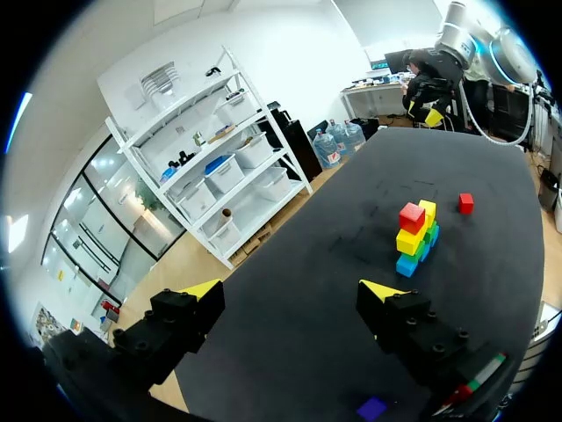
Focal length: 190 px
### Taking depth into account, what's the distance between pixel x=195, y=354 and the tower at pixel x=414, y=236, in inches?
20.2 in.

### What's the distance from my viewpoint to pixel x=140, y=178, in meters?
2.123 m.

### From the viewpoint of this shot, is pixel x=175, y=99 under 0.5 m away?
Nope.

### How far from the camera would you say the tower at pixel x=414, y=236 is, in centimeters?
21.9 cm.

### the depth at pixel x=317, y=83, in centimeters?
204.0 cm.

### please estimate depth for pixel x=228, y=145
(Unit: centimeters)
174.6 cm.

